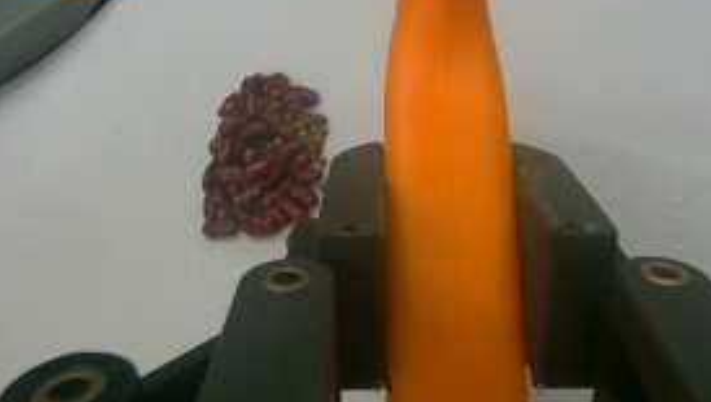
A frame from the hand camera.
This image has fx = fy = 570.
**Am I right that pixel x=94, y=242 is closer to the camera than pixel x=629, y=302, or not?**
No

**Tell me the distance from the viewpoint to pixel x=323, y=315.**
0.067 m

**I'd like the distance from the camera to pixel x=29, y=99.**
0.356 m

